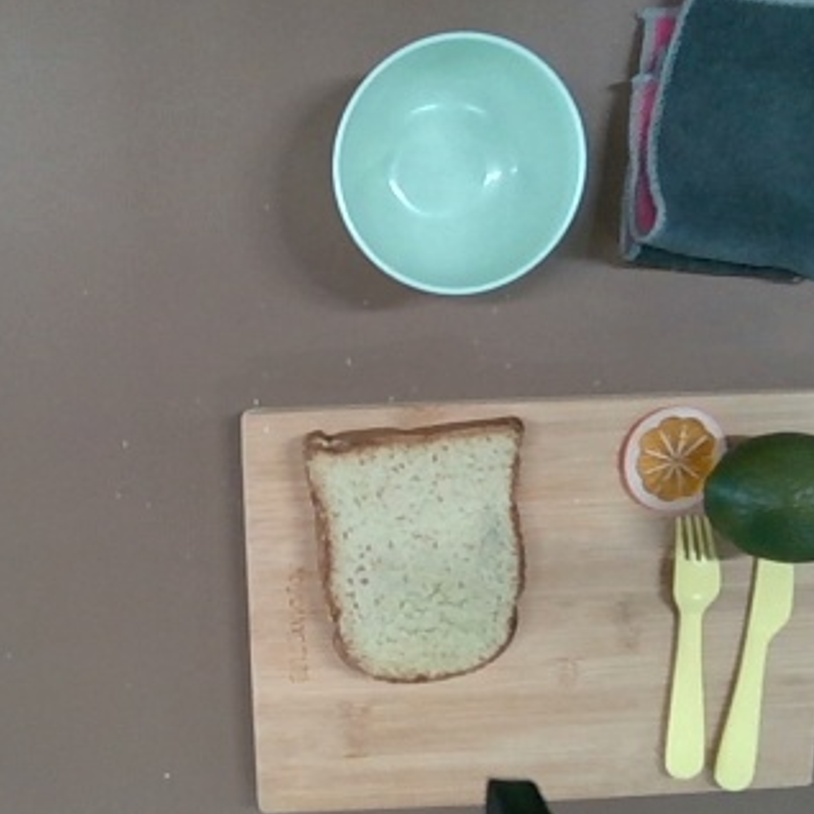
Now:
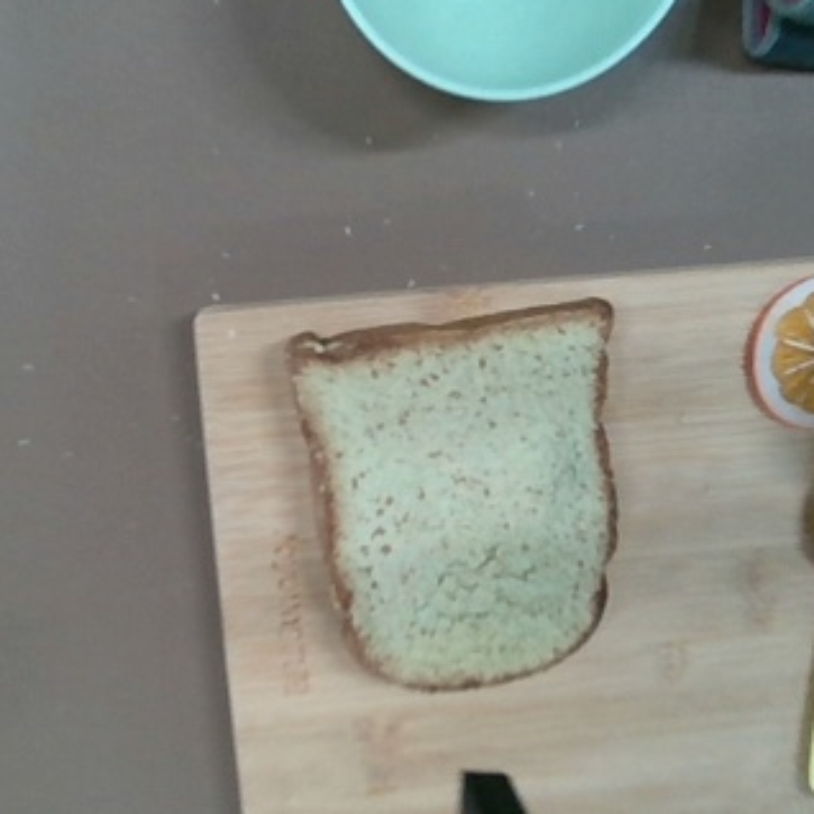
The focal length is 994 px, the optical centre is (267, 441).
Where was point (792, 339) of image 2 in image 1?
[650, 449]
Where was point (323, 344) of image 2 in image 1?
[328, 440]
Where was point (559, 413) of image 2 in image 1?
[486, 494]
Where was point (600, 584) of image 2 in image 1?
[512, 613]
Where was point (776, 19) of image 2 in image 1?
[636, 242]
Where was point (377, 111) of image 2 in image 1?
[371, 283]
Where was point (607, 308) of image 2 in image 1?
[520, 425]
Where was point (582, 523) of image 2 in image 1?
[500, 569]
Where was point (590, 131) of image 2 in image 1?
[516, 302]
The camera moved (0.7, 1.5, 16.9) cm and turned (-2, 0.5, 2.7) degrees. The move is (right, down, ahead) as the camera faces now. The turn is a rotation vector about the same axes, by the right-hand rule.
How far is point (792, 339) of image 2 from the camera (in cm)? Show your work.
In image 1: (650, 449)
Lens distortion: small
With the camera's turn undone = (650, 449) rotated by (2, -0.5, -2.7) degrees = (639, 397)
Disparity in x = 639 − 792 = -153 px
Pixels from centre = 639 − 267 = 372 px
Depth = (focal length × move right − pixels from centre × move ahead) ÷ disparity = (994 × 0.7 − 372 × 16.9) ÷ (-153) = (695.8 − 6286.8) ÷ (-153) = -5591 ÷ (-153) = 36.5 cm
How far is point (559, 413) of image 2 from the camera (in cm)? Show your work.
In image 1: (486, 494)
Lens distortion: small
With the camera's turn undone = (486, 494) rotated by (2, -0.5, -2.7) degrees = (478, 449)
Disparity in x = 478 − 559 = -81 px
Pixels from centre = 478 − 267 = 211 px
Depth = (focal length × move right − pixels from centre × move ahead) ÷ disparity = (994 × 0.7 − 211 × 16.9) ÷ (-81) = (695.8 − 3565.9) ÷ (-81) = -2870.1 ÷ (-81) = 35.4 cm
